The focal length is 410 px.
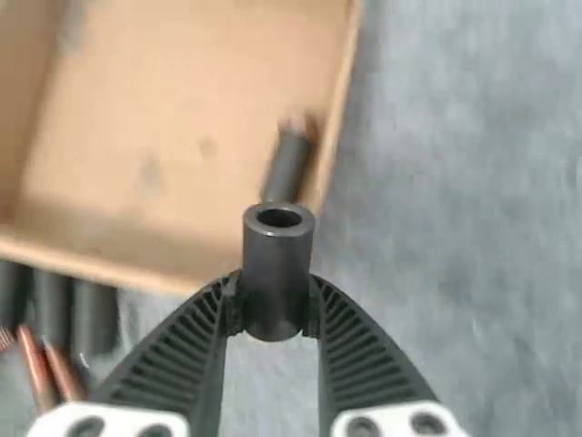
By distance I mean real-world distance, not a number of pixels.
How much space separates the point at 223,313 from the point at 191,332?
0.038ft

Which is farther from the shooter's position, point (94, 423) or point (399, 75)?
point (399, 75)

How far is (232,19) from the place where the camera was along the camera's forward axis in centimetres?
24.0

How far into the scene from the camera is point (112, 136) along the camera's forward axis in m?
0.23

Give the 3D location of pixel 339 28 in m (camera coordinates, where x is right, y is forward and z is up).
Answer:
(0.022, 0.230, 0.106)

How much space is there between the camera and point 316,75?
233mm

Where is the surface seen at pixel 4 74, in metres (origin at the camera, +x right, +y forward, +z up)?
(-0.150, 0.207, 0.073)

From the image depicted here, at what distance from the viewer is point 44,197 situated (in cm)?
22.2

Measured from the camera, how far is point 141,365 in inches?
3.45

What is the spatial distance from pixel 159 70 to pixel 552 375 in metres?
0.26

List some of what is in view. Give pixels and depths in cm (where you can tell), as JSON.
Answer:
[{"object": "cardboard box", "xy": [337, 109]}, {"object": "black sleeve", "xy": [275, 263], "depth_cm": 10.6}]

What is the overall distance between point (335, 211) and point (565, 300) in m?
0.12

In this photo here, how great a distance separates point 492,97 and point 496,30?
4.0 cm

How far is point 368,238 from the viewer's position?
0.20m

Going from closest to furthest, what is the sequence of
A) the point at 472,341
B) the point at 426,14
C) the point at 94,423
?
the point at 94,423 < the point at 472,341 < the point at 426,14

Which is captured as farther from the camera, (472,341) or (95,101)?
(95,101)

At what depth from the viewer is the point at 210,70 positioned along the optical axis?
0.777 feet

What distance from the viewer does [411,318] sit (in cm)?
19.4
